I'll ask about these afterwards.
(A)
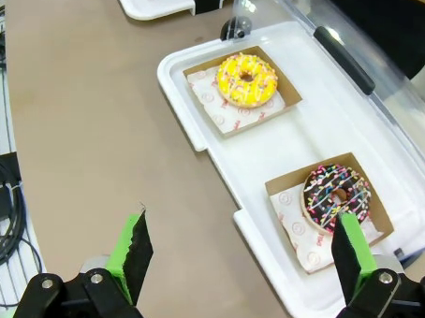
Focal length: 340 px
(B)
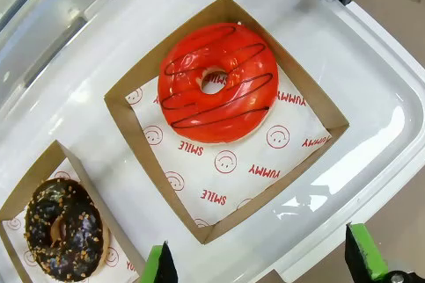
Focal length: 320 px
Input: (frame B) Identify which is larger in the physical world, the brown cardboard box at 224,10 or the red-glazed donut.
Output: The brown cardboard box
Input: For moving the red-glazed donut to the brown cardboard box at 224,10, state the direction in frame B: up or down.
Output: Up
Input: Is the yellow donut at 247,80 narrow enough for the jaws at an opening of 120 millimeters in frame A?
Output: Yes
